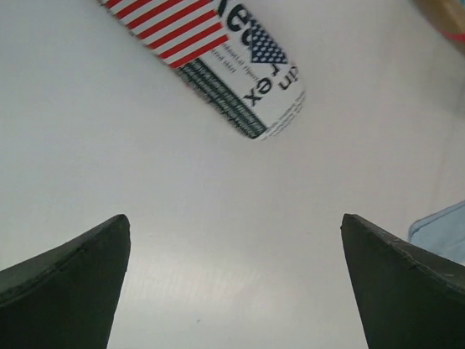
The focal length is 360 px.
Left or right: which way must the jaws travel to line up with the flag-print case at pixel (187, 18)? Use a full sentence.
To reach the flag-print case at pixel (187, 18), the hand has to go left.
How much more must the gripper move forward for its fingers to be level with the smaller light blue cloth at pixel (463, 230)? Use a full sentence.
The axial distance from the jaws to the smaller light blue cloth at pixel (463, 230) is 4.8 in.
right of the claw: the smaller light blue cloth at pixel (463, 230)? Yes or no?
Yes.
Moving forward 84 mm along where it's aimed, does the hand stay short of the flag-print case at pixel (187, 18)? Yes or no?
Yes.
